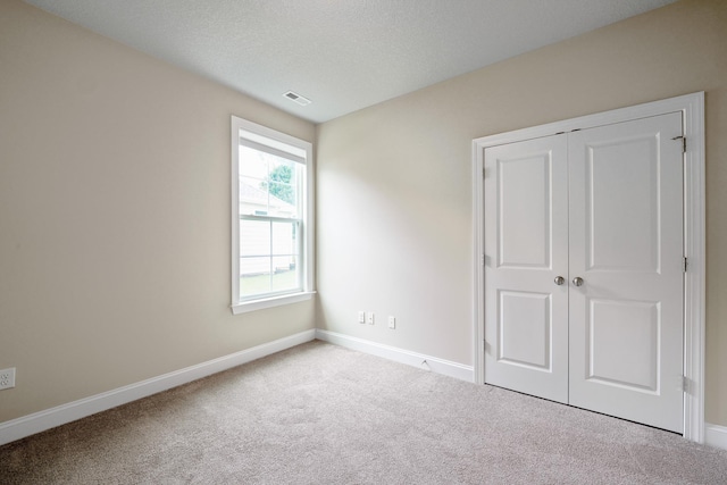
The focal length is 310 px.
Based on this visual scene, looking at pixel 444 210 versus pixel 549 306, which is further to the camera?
pixel 444 210

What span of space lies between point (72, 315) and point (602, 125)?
3859 millimetres

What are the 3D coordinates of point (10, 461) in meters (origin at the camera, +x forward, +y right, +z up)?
(1.68, -1.91, -1.19)

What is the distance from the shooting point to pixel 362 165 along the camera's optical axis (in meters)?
3.42

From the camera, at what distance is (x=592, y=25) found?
213 centimetres

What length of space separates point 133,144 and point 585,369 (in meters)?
3.74

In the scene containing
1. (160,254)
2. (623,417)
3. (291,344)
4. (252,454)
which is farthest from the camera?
(291,344)

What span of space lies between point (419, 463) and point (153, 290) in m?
2.30

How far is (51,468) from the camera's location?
1.64 metres

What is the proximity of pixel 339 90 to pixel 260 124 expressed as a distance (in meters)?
0.90

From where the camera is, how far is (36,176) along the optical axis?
1964 mm

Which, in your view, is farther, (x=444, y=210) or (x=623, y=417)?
(x=444, y=210)

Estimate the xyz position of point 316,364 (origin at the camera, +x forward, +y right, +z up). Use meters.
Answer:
(3.07, -0.47, -1.20)

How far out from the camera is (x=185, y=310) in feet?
8.81

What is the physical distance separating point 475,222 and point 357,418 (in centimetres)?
179

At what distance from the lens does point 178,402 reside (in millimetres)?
2334

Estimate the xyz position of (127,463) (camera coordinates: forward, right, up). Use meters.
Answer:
(1.69, -1.28, -1.20)

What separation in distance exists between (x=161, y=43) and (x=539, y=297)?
3.45 meters

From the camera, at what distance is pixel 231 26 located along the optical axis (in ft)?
7.00

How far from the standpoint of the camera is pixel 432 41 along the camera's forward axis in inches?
90.0

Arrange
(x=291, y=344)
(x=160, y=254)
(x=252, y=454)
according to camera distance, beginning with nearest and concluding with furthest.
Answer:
(x=252, y=454)
(x=160, y=254)
(x=291, y=344)

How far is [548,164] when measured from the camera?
2.36m

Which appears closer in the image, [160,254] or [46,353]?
[46,353]
